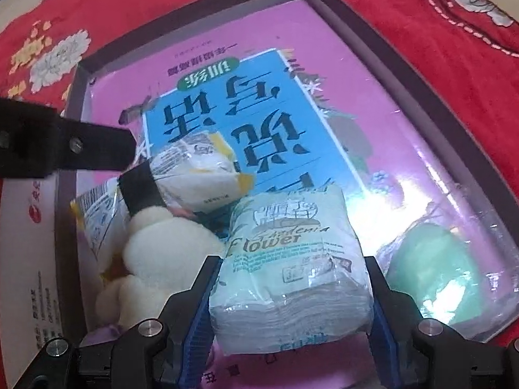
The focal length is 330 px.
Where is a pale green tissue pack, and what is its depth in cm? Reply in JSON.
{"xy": [295, 268], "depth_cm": 9.9}
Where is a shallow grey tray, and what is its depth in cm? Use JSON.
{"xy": [449, 114], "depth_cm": 15.6}
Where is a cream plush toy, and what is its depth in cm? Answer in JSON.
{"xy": [162, 241], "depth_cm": 13.8}
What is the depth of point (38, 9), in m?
0.413
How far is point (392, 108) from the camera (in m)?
0.198
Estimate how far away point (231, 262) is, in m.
0.109
